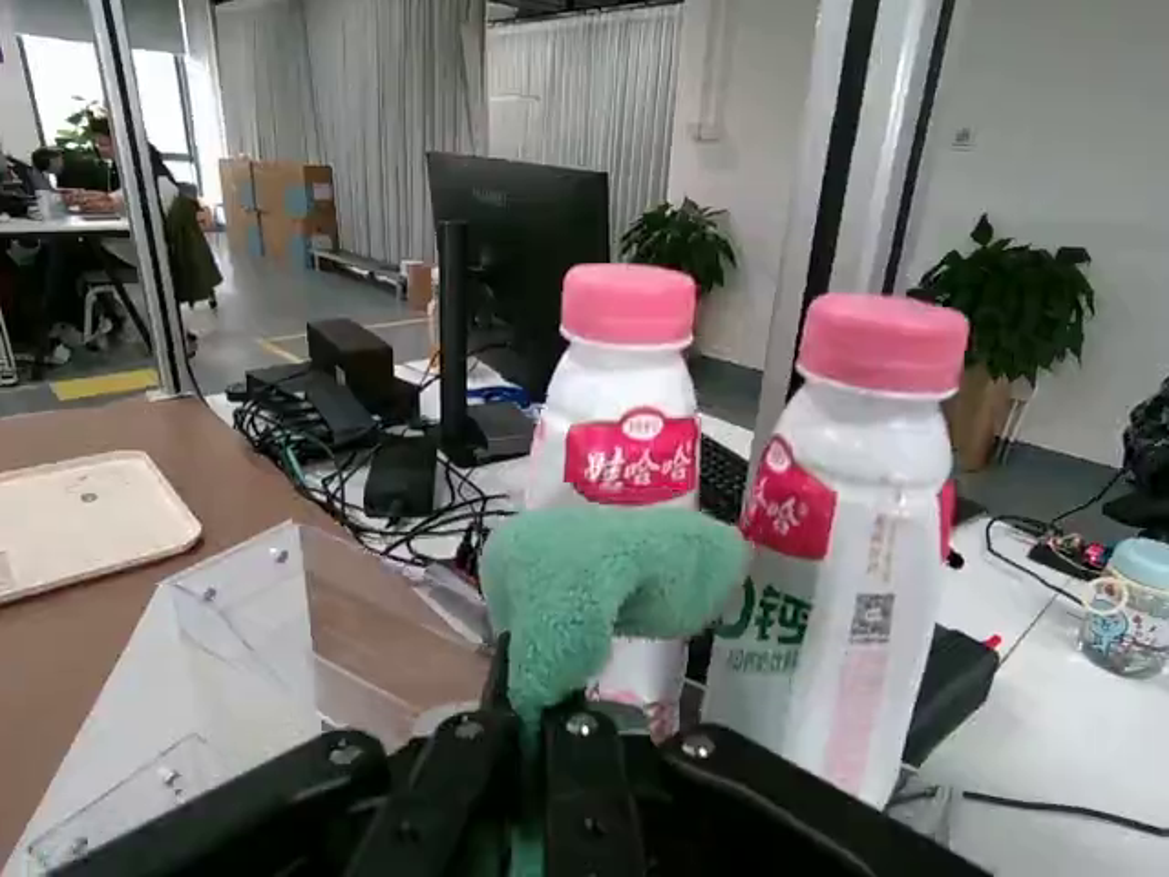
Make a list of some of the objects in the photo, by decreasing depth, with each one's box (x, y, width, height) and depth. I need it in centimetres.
- black keyboard: [700, 435, 285, 91], 102.4 cm
- black computer monitor: [427, 153, 183, 247], 91.0 cm
- black power adapter: [363, 437, 75, 82], 90.4 cm
- white plastic tray: [0, 451, 201, 154], 79.8 cm
- glass mug: [1079, 568, 90, 110], 65.4 cm
- clear acrylic box: [27, 523, 463, 350], 40.8 cm
- white bottle: [526, 265, 174, 473], 20.6 cm
- white bottle: [703, 294, 265, 514], 18.9 cm

